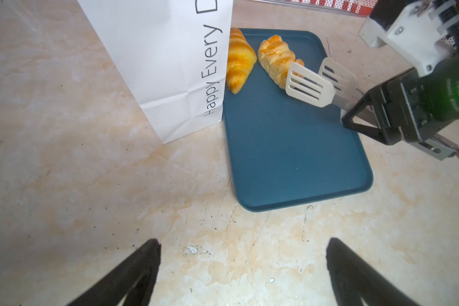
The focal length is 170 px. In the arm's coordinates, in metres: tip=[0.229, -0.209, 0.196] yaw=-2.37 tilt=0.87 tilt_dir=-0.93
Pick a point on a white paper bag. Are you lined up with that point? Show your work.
White paper bag: pixel (165, 39)
Where the gripper would land if lowered vertically: (221, 236)
Error right in the picture ≈ -0.066 m
Error up in the picture ≈ 0.151 m
Picture right, in the arm's axes = (cos(yaw), sin(yaw)) = (cos(-2.37), sin(-2.37)) = (-0.717, -0.697)
Picture up, in the arm's axes = (-sin(yaw), cos(yaw)) = (0.697, -0.717)
Move = error right × picture right + error up × picture up = -0.066 × (-0.717, -0.697) + 0.151 × (0.697, -0.717) = (0.153, -0.062) m
New position = tip + move = (0.229, -0.209) + (0.153, -0.062) = (0.382, -0.271) m
Distance to move = √(0.153² + (-0.062)²) = 0.165 m
Lined up (within 0.02 m)? 0.165 ≥ 0.02, so no
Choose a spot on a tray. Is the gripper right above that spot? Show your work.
Tray: pixel (298, 160)
Where the gripper would land if lowered vertically: (221, 236)
Error right in the picture ≈ 0.136 m
Error up in the picture ≈ 0.120 m
Picture right, in the arm's axes = (cos(yaw), sin(yaw)) = (cos(-2.37), sin(-2.37)) = (-0.717, -0.697)
Picture up, in the arm's axes = (-sin(yaw), cos(yaw)) = (0.697, -0.717)
Move = error right × picture right + error up × picture up = 0.136 × (-0.717, -0.697) + 0.120 × (0.697, -0.717) = (-0.014, -0.181) m
New position = tip + move = (0.229, -0.209) + (-0.014, -0.181) = (0.215, -0.390) m
Distance to move = √((-0.014)² + (-0.181)²) = 0.182 m
Lined up (within 0.02 m)? 0.182 ≥ 0.02, so no
